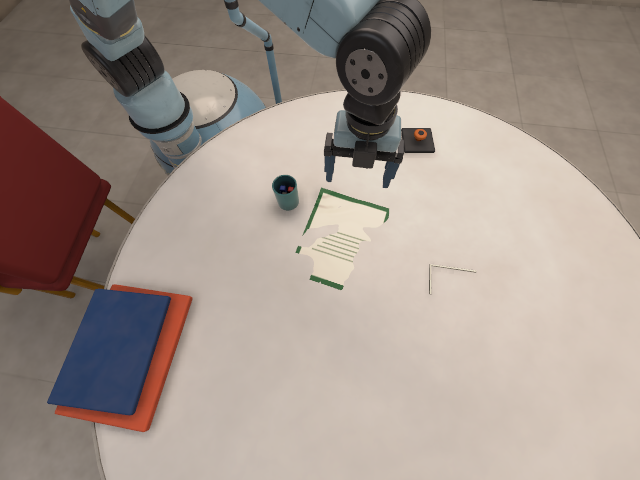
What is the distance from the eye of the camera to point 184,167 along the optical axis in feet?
2.931

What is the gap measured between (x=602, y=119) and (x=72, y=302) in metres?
3.516

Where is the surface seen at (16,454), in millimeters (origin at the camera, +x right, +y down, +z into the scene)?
(-1341, 948, 1225)

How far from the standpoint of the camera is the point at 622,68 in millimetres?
2118

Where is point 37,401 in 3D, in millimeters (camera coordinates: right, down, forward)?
(-1329, 760, 1304)

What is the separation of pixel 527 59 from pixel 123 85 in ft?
9.130

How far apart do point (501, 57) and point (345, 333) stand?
263.3 centimetres

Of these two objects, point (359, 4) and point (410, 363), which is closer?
point (359, 4)

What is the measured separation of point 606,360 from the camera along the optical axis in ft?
2.144

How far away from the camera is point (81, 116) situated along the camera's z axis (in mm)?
2014

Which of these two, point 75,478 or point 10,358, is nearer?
point 75,478

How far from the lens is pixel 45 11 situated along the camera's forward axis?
2.533 metres

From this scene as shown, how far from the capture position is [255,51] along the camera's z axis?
2.266m

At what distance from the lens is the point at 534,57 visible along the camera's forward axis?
2.183 metres

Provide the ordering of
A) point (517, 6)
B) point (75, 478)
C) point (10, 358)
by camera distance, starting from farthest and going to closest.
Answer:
1. point (517, 6)
2. point (10, 358)
3. point (75, 478)

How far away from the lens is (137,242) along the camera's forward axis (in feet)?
2.599

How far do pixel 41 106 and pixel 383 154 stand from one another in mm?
2851

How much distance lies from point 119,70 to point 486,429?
1190mm

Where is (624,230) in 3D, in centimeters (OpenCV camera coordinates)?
(85.9, -2.7, 78.2)

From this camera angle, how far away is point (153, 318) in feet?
2.207

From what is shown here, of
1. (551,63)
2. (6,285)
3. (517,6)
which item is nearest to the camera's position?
(6,285)

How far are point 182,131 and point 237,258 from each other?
18.19 inches

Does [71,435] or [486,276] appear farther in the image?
[71,435]
